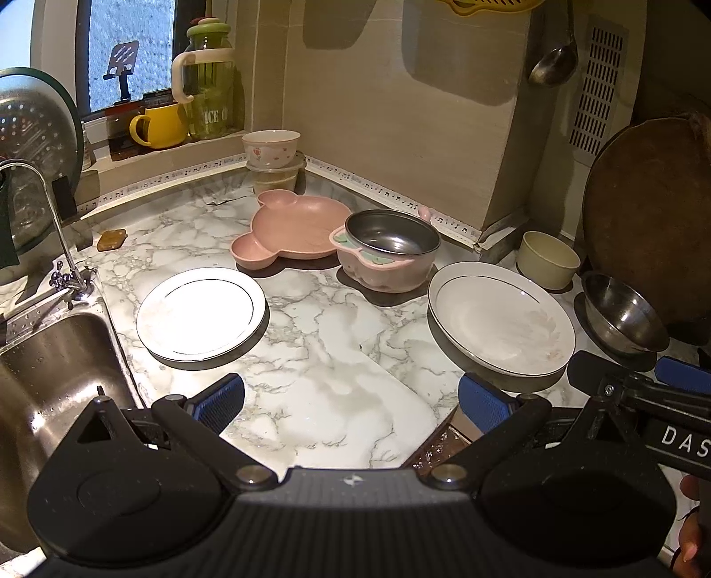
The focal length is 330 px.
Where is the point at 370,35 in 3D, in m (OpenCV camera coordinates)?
(0.028, -0.413, 0.409)

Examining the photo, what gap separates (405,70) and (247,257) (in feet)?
1.171

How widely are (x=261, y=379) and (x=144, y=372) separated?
129 millimetres

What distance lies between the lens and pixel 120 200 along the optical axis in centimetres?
47.2

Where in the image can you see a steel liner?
(389, 250)

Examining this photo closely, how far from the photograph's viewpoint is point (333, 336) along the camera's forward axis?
0.363m

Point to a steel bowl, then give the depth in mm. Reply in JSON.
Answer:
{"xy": [622, 313], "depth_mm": 428}

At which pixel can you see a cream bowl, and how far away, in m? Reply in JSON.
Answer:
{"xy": [546, 260], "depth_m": 0.446}

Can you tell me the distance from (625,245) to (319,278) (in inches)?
20.22

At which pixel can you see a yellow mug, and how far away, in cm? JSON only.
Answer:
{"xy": [158, 126], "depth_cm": 46.8}

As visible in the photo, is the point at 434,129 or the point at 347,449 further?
the point at 434,129

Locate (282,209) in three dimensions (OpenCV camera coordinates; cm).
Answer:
(-12.5, -15.4, 56.5)

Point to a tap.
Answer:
[57,225]

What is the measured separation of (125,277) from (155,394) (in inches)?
8.92

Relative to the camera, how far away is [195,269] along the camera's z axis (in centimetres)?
40.6

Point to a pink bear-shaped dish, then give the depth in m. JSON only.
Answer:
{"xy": [295, 229], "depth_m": 0.538}

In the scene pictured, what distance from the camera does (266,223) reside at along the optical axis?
0.515 m

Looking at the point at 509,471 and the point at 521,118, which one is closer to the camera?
the point at 509,471

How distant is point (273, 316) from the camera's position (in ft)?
1.237

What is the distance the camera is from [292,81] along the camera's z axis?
570mm

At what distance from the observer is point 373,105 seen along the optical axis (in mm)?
473

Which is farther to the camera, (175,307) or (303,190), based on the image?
(303,190)

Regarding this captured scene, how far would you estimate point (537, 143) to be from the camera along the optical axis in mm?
460
